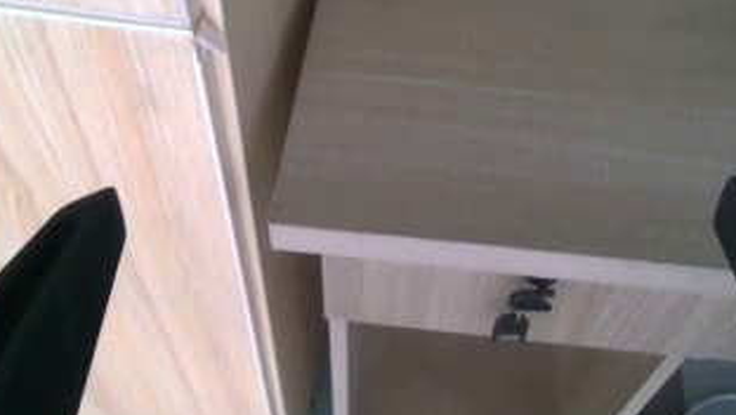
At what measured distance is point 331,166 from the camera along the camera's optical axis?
475 millimetres

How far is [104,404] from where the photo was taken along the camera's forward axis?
87.1 cm

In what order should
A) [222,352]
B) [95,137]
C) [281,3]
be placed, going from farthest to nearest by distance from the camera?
[222,352] > [281,3] > [95,137]

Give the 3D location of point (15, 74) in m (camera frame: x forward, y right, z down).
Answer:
(0.434, -0.199, -0.074)

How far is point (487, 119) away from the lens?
0.504 m

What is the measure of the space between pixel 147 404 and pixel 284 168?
0.488 meters

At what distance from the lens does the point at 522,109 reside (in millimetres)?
511

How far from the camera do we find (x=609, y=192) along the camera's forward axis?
0.474 metres

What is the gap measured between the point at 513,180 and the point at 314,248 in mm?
126

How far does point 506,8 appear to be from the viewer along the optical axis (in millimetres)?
570

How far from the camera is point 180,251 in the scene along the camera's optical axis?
0.566m

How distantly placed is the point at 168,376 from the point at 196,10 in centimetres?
47.9

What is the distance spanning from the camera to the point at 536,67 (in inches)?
21.05

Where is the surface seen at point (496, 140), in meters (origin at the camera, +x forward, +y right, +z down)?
(0.495, 0.078, -0.041)

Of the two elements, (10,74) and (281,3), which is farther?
(281,3)

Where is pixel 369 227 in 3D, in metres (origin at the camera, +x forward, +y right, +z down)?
(0.449, -0.001, 0.012)

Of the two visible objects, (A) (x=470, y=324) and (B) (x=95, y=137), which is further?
(A) (x=470, y=324)

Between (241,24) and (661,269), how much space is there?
0.273 m

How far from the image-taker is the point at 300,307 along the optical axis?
2.574ft

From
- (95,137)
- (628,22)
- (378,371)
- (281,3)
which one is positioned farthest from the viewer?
(378,371)

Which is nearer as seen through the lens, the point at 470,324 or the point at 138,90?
the point at 138,90

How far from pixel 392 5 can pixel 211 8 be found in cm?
19.7

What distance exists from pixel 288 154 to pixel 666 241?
227 millimetres
